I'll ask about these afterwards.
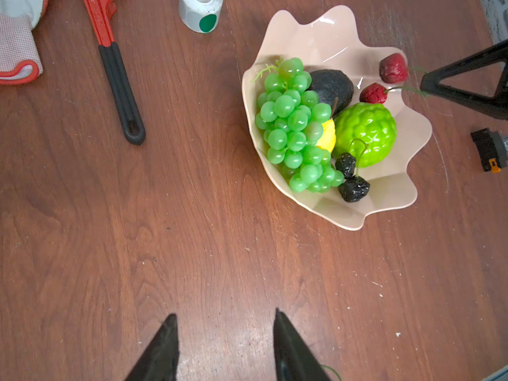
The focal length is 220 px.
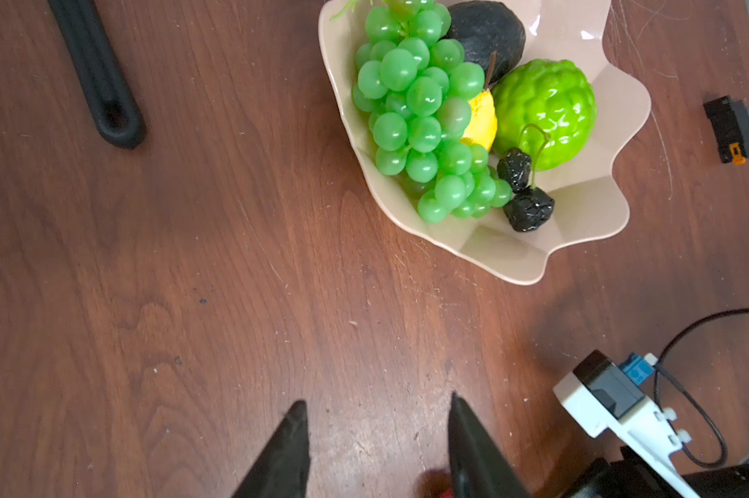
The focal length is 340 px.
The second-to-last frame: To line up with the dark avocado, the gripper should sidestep right.
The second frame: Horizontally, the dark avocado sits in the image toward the right.
